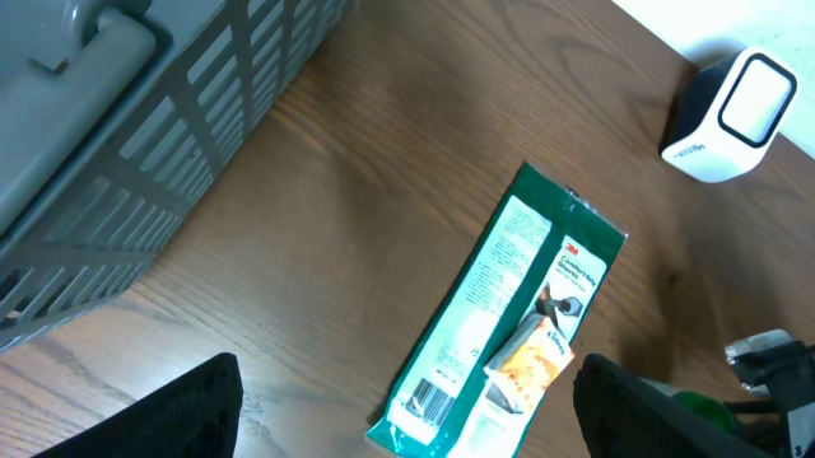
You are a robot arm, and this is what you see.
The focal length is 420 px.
1. If you spun the picture half a turn, which of the barcode or the package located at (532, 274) would sit lower in the frame?
The package
2. If only the right half of the picture were kept, would the package be cropped out?
No
3. If this photo were flipped left-to-right, on which side would the package appear, left or right?
Left
